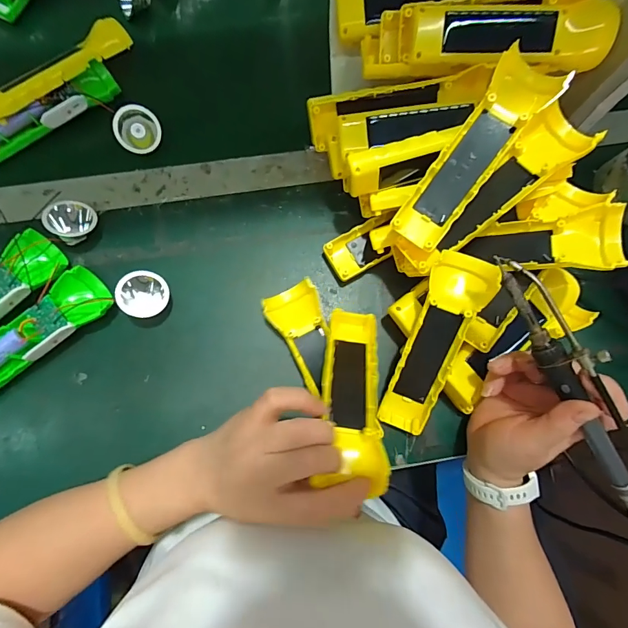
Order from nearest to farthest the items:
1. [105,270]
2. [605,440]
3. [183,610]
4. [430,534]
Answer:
[183,610], [605,440], [105,270], [430,534]

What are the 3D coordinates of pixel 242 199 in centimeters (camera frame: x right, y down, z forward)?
(-7.5, -12.0, 40.1)

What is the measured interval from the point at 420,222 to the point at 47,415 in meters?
0.383

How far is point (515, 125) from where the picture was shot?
30.3cm

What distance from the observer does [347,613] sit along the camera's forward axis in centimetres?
21.0

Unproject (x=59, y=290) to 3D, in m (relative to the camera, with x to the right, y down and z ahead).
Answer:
(-0.240, -0.022, 0.360)

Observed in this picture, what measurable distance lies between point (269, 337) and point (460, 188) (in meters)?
0.218

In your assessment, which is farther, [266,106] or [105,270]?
[266,106]

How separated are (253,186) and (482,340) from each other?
0.275 metres

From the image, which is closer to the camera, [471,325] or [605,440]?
[605,440]

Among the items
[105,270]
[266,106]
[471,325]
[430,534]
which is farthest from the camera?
[266,106]

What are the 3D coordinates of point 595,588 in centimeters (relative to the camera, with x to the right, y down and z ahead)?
(56.7, 55.4, 76.7)

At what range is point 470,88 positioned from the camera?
33.2 centimetres

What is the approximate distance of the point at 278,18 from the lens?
0.512 meters

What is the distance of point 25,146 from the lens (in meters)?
0.408

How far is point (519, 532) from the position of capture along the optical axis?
1.068ft

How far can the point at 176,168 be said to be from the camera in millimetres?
409

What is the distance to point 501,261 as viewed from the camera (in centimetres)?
27.2

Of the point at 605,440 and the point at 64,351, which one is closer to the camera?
the point at 605,440

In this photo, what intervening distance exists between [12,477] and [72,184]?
0.951 ft

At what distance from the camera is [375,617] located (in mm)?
212

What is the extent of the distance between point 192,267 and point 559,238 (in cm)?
33.0

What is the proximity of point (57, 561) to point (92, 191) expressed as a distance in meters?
0.332
